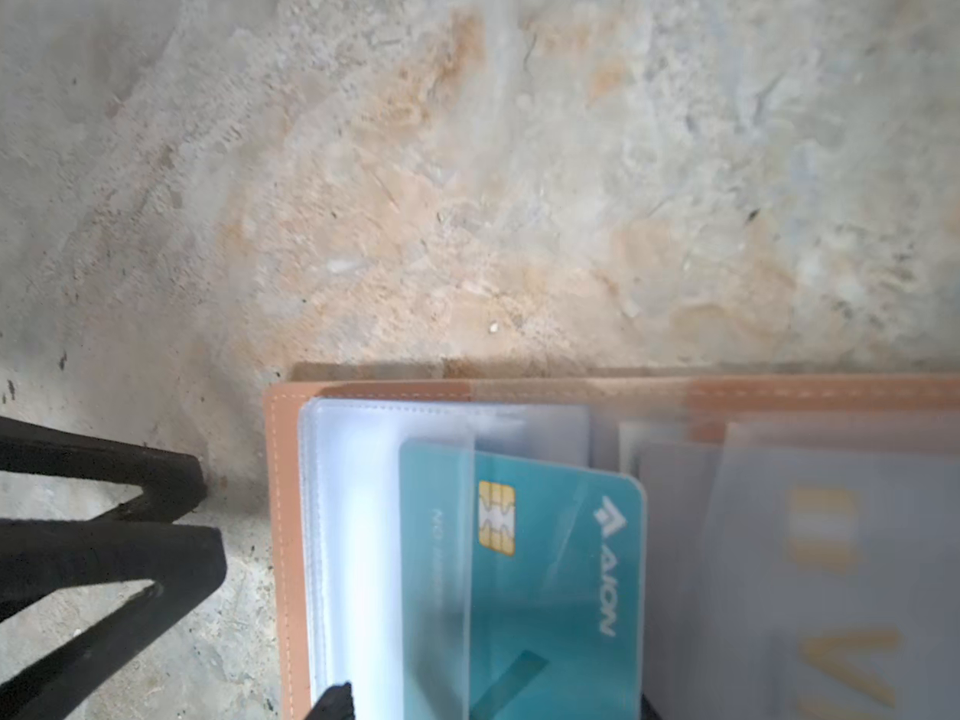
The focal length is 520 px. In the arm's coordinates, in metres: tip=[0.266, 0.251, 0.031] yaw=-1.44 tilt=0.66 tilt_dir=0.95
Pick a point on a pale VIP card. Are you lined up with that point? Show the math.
Pale VIP card: pixel (922, 602)
Where the gripper would land if it went straight down: (484, 708)
Gap right in the image ~ 0.065 m
Gap up in the image ~ 0.027 m
Image right, in the arm's axes = (cos(yaw), sin(yaw)) = (cos(-1.44), sin(-1.44)) = (0.130, -0.991)
Image up, in the arm's axes = (-sin(yaw), cos(yaw)) = (0.991, 0.130)
Move = gap right * image right + gap up * image up = 0.065 * (0.130, -0.991) + 0.027 * (0.991, 0.130) = (0.035, -0.061) m
Goal = tip + move = (0.266, 0.251) + (0.035, -0.061) = (0.301, 0.190) m
Length of the move = sqrt(0.035**2 + (-0.061)**2) = 0.070 m
Lined up (within 0.02 m)? 0.070 >= 0.02, so no
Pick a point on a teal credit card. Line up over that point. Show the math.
Teal credit card: pixel (554, 642)
Where the gripper would land if it went straight down: (484, 708)
Gap right in the image ~ 0.017 m
Gap up in the image ~ 0.019 m
Image right, in the arm's axes = (cos(yaw), sin(yaw)) = (cos(-1.44), sin(-1.44)) = (0.130, -0.991)
Image up, in the arm's axes = (-sin(yaw), cos(yaw)) = (0.991, 0.130)
Move = gap right * image right + gap up * image up = 0.017 * (0.130, -0.991) + 0.019 * (0.991, 0.130) = (0.021, -0.014) m
Goal = tip + move = (0.266, 0.251) + (0.021, -0.014) = (0.287, 0.237) m
Length of the move = sqrt(0.021**2 + (-0.014)**2) = 0.025 m
Lined up before the move (within 0.02 m)? 0.025 >= 0.02, so no
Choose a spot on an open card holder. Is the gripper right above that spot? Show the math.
Open card holder: pixel (284, 562)
Where the gripper would land if it went straight down: (484, 708)
Gap right in the image ~ -0.073 m
Gap up in the image ~ 0.010 m
Image right, in the arm's axes = (cos(yaw), sin(yaw)) = (cos(-1.44), sin(-1.44)) = (0.130, -0.991)
Image up, in the arm's axes = (-sin(yaw), cos(yaw)) = (0.991, 0.130)
Move = gap right * image right + gap up * image up = -0.073 * (0.130, -0.991) + 0.010 * (0.991, 0.130) = (0.000, 0.074) m
Goal = tip + move = (0.266, 0.251) + (0.000, 0.074) = (0.266, 0.325) m
Length of the move = sqrt(0.000**2 + 0.074**2) = 0.074 m
Lined up (within 0.02 m)? 0.074 >= 0.02, so no
